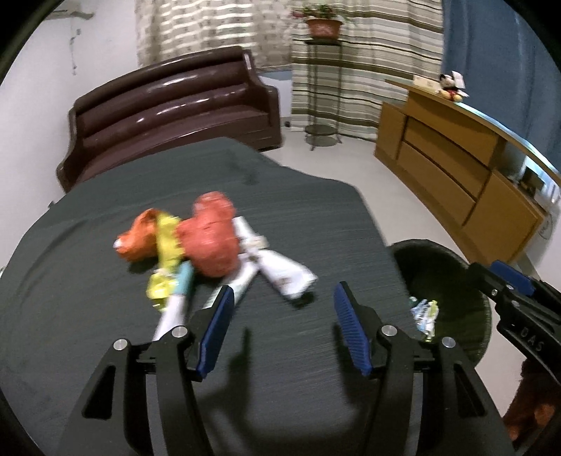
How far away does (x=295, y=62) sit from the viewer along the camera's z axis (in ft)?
5.119

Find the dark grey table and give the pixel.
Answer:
[105, 316]

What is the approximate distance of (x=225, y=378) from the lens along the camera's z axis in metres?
0.117

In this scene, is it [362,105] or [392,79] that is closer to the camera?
[392,79]

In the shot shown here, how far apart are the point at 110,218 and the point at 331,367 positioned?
1.098 feet

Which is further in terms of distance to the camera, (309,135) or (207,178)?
(309,135)

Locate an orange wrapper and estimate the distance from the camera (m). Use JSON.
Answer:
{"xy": [139, 237], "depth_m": 0.166}

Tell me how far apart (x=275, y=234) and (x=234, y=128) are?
1519 millimetres

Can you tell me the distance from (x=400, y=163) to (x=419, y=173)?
206mm

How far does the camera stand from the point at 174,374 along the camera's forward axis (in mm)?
51

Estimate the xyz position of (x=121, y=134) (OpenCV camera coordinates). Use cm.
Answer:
(-141.4, -88.7, 131.5)

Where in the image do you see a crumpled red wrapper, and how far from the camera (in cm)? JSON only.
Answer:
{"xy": [212, 239], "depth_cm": 15.1}

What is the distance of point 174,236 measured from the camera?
17.1 centimetres

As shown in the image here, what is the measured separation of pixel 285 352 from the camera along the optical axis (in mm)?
131

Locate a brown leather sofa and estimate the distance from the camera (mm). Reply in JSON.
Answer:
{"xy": [175, 109], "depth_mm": 1450}

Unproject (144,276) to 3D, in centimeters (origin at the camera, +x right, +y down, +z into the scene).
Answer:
(-13.5, 3.9, 17.6)

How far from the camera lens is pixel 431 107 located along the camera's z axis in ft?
2.550

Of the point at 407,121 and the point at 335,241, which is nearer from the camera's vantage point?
the point at 335,241

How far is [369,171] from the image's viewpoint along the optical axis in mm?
1422

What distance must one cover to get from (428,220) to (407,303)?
46.35 inches

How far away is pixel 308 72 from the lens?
1.479 meters

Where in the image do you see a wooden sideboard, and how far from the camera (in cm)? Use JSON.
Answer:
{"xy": [456, 165], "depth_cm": 77.7}

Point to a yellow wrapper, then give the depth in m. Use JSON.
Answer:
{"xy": [165, 260], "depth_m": 0.165}
